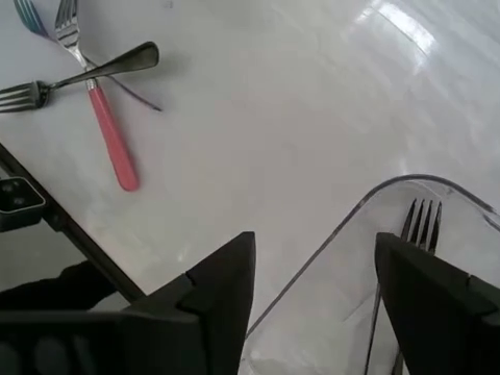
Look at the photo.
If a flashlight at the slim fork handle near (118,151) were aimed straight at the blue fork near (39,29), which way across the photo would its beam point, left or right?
left
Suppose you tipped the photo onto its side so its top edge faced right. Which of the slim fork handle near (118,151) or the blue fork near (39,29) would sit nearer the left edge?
the slim fork handle
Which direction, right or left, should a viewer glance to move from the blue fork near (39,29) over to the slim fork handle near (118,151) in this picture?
right
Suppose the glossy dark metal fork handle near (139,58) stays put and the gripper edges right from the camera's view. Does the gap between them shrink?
no
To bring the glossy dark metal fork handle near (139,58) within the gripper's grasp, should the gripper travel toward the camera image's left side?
yes
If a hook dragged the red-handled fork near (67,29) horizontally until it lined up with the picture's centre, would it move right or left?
right
